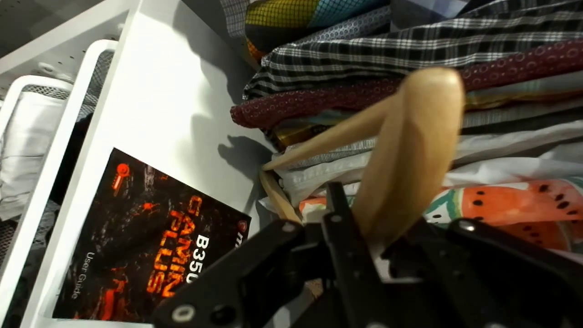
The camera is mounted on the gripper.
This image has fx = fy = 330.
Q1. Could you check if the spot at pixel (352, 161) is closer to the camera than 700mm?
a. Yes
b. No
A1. a

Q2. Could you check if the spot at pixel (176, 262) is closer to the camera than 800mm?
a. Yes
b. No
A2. a

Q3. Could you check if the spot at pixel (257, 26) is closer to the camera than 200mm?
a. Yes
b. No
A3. b

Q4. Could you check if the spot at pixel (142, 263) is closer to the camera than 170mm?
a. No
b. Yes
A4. a

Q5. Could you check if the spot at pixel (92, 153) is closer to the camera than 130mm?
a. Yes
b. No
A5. b

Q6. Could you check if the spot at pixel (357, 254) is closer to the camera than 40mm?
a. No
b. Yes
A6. a

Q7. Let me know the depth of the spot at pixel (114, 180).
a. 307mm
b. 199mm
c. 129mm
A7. a

